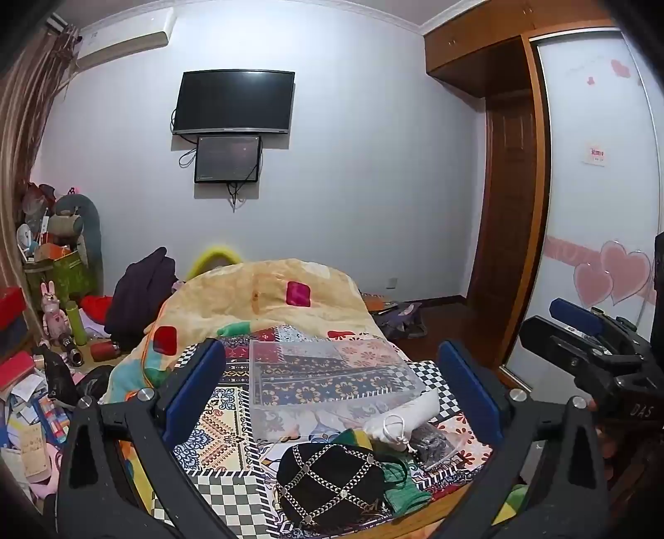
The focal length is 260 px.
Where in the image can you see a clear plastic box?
(332, 381)

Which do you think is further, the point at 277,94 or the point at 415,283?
the point at 415,283

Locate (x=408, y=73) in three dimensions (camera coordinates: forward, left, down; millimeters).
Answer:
(1504, -598, -1521)

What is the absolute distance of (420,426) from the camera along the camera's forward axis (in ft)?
0.94

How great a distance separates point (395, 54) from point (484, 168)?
1.26 metres

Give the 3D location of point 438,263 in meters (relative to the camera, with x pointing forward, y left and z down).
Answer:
(2.088, -0.920, -0.040)

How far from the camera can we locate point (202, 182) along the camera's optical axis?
4.288 feet

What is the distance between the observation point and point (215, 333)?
63.8cm

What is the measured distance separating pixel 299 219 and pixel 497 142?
1835mm

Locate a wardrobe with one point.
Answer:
[598,186]

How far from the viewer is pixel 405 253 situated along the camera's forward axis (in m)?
1.95

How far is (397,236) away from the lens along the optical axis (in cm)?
188.2

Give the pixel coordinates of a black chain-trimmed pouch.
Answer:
(332, 481)

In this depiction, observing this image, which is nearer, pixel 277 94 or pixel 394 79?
pixel 277 94

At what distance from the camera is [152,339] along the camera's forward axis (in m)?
0.58

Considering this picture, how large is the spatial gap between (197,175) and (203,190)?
0.12 m

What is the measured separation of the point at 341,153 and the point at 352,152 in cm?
7.8

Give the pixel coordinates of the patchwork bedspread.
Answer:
[224,489]

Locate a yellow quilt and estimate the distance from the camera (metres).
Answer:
[270, 299], 0.810 metres

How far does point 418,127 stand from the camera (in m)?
1.66

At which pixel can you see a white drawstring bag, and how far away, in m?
(402, 419), 0.260 m

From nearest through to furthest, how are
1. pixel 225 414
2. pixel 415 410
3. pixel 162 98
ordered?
pixel 415 410, pixel 225 414, pixel 162 98

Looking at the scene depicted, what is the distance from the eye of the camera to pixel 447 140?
5.797 ft
